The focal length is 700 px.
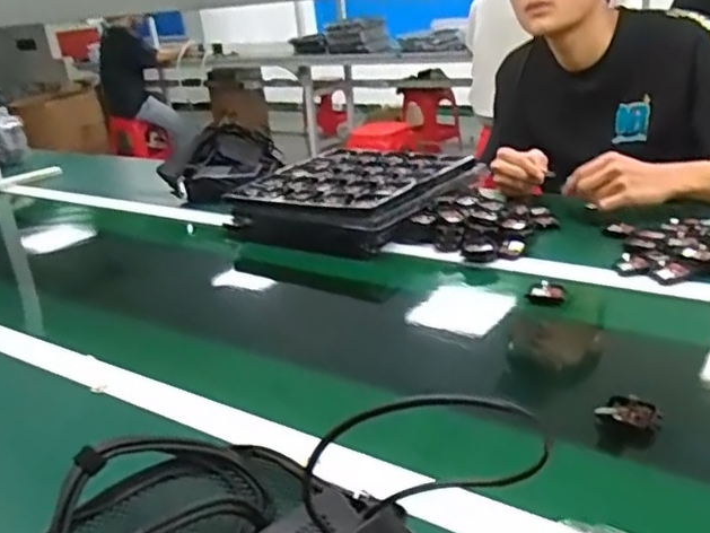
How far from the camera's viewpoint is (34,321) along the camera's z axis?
168.9 cm

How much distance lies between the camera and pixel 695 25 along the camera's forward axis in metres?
1.119

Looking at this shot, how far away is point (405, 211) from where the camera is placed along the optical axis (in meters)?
1.033

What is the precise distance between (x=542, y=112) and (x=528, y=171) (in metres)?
0.270

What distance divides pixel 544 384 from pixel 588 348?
4.60 inches

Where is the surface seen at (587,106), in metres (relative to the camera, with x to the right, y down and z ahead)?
(0.442, -0.304, 1.313)

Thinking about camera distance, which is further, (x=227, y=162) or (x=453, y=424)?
(x=227, y=162)

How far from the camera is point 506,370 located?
4.756 feet

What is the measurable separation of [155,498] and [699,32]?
1.084 m

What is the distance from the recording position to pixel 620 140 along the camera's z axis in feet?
4.063

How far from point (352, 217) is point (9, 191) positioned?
969 millimetres

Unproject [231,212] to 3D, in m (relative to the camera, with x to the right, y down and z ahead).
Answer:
(-0.204, -0.089, 1.166)

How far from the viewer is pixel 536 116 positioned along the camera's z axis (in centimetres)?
135.4

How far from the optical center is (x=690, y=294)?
81.2cm

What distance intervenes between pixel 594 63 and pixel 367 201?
1.703 feet

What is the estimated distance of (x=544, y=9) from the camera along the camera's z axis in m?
1.139

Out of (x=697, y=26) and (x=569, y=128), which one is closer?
(x=697, y=26)

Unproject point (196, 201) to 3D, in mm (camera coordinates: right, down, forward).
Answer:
(-310, -128, 1385)

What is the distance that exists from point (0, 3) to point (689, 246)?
0.856m

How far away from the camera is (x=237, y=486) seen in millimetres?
492

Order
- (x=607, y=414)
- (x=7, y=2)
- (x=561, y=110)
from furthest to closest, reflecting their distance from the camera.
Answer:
(x=561, y=110) → (x=7, y=2) → (x=607, y=414)

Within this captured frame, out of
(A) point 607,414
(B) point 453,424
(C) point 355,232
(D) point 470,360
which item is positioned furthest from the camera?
(D) point 470,360

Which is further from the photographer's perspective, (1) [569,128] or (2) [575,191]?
(1) [569,128]
